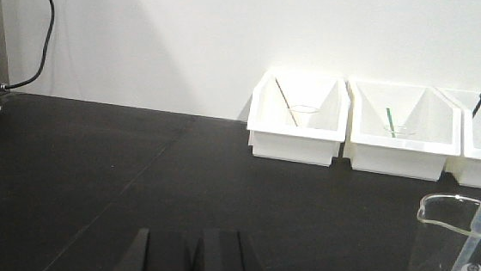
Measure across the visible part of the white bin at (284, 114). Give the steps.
True size ≈ 15.0 cm
Endpoints: (250, 109), (345, 123)
Size in pixels = √((345 - 250)² + (123 - 109)²) = 96 px
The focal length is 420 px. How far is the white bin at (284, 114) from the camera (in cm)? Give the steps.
Distance = focal length · true size / size in pixels = 420 · 15.0 / 96 = 65.6 cm
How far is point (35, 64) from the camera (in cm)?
99.6
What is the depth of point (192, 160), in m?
0.687
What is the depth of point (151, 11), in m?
0.898
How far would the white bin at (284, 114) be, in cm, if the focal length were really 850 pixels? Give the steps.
Distance = focal length · true size / size in pixels = 850 · 15.0 / 96 = 132.8 cm
